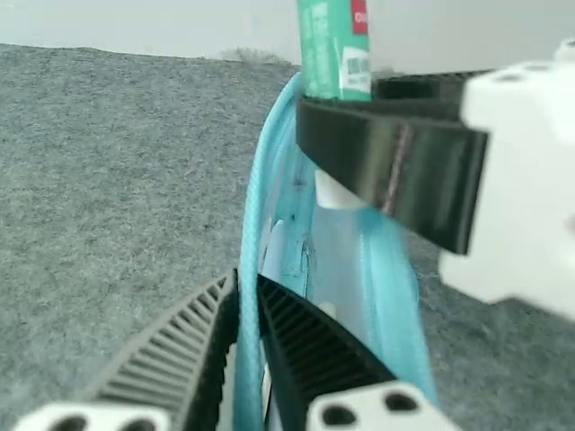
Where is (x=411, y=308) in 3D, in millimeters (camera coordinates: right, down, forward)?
(36, 24, 116)

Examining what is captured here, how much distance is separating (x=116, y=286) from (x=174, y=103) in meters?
0.25

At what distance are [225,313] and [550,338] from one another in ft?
1.05

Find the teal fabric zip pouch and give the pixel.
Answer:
[270,180]

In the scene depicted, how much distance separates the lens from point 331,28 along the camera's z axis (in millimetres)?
122

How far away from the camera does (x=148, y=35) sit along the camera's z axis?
56.3 centimetres

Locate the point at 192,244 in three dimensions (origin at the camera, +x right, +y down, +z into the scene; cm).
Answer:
(-8.2, 1.9, 36.0)

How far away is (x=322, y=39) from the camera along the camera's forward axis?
0.12 meters

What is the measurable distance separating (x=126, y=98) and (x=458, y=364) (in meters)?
0.44

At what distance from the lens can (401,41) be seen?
565 millimetres

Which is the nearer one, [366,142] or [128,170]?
[366,142]

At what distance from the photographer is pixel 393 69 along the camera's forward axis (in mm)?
599

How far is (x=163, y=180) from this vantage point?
404 mm

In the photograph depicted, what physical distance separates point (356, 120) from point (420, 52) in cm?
54.7

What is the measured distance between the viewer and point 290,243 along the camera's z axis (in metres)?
0.21

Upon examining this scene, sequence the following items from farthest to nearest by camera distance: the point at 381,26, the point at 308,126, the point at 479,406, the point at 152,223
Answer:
the point at 381,26, the point at 152,223, the point at 479,406, the point at 308,126

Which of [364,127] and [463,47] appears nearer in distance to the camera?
[364,127]

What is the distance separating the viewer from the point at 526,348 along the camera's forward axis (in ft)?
1.04
